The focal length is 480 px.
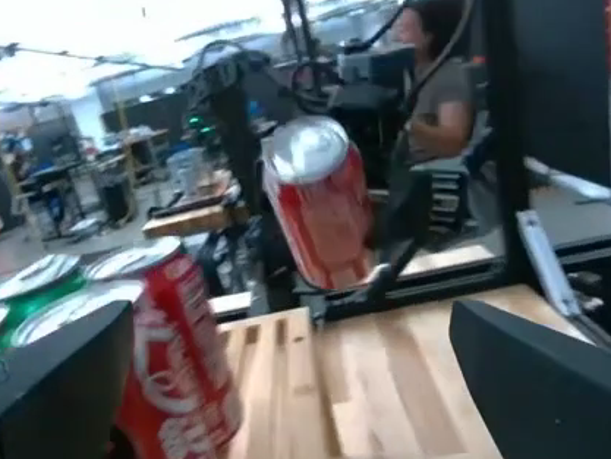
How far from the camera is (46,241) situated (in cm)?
515.7

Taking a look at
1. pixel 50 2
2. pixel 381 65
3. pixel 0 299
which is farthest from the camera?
pixel 50 2

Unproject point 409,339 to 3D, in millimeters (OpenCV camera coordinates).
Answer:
(140, 151, 665)

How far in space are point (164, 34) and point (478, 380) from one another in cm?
569.9

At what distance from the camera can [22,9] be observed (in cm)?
462.2

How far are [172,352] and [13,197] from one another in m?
5.99

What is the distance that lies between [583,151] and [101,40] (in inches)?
183.74

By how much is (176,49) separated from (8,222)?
9.104ft

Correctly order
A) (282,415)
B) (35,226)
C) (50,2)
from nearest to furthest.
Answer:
(282,415), (50,2), (35,226)

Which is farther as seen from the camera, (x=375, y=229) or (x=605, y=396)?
(x=375, y=229)

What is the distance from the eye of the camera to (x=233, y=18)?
5.19m

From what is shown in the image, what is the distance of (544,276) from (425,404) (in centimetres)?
27.3

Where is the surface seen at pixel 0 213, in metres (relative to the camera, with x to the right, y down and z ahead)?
(-3.513, -0.190, 5.105)

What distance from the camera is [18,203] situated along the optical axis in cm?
518.8

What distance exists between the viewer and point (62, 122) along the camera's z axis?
5179 mm

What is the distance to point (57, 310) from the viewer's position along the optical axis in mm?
195

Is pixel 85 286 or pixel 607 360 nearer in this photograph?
pixel 607 360

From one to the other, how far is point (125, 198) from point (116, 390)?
19.093 ft

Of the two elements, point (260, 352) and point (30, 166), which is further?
point (30, 166)

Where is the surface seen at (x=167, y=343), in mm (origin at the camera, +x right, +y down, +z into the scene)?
(-59, 49, 197)

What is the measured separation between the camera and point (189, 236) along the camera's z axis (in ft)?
6.00

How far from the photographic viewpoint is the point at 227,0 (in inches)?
202.32

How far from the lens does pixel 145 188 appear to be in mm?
5556
